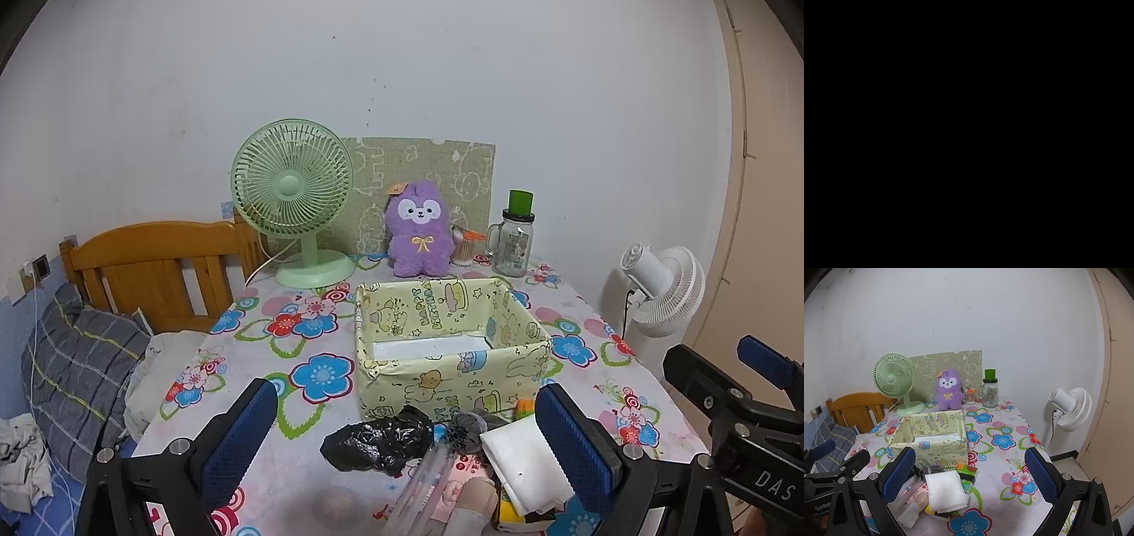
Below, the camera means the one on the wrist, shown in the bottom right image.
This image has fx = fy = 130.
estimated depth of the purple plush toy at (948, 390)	0.65 m.
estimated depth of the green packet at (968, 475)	0.27 m.
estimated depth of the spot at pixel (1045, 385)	0.76 m.
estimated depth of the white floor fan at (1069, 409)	0.60 m.
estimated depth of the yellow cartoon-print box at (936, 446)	0.28 m.
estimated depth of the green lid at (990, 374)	0.60 m.
